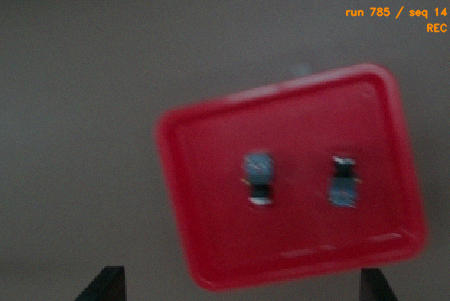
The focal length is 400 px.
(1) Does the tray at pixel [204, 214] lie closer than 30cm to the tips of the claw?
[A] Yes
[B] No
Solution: B
